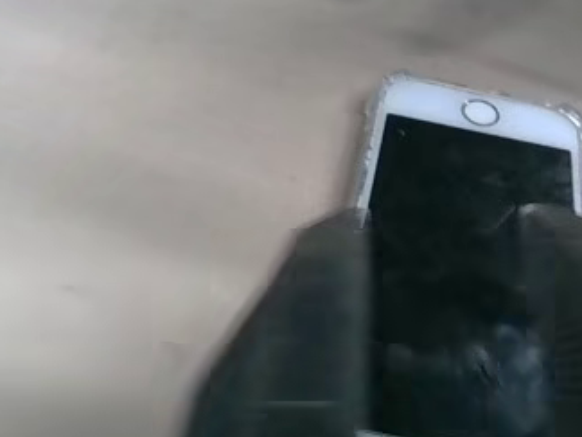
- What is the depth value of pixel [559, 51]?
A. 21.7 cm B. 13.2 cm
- A.
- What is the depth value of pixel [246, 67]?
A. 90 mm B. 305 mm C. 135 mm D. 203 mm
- D.
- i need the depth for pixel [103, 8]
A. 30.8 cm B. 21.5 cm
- B.
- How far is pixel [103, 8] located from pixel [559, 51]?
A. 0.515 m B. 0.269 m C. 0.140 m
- C.
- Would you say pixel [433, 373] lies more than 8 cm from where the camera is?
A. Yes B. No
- A.
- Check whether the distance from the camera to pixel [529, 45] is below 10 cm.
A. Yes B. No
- B.
